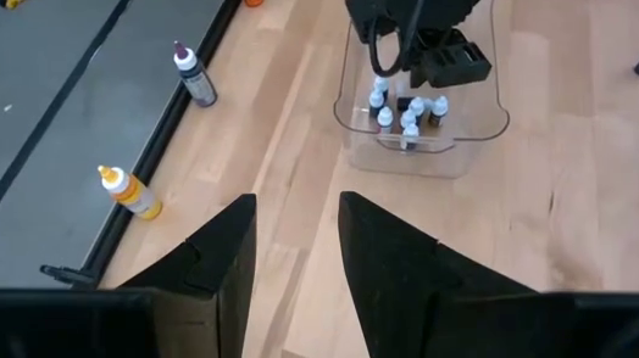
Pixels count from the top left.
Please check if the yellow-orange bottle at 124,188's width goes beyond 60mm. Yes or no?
No
